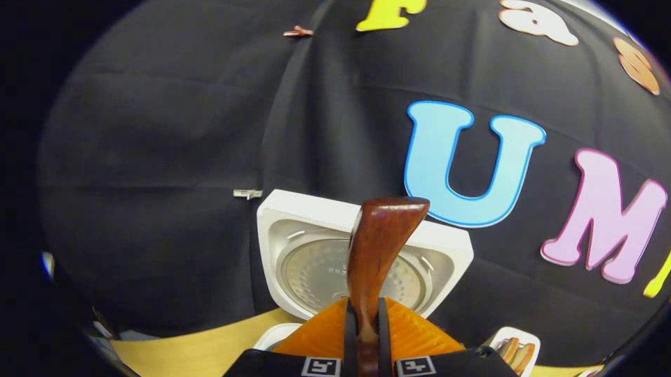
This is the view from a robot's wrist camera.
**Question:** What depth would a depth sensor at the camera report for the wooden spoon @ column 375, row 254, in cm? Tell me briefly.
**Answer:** I'd estimate 9.5 centimeters.

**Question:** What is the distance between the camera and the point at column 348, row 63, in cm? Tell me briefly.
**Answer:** The camera is 58.5 centimeters from the point at column 348, row 63.

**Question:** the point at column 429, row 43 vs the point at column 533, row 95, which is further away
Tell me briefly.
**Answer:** Farther: the point at column 429, row 43

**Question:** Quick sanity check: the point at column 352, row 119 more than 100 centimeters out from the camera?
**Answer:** No.

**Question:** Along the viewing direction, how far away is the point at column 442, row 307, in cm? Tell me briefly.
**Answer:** Its depth is about 49.5 centimeters.

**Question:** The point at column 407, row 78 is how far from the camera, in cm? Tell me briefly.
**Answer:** Roughly 52.3 centimeters from the viewpoint.

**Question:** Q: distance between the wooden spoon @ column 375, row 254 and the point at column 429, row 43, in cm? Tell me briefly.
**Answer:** They're about 68.4 centimeters apart.

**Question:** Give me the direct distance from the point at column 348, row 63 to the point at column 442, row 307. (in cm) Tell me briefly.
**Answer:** My estimate is 86.4 centimeters.

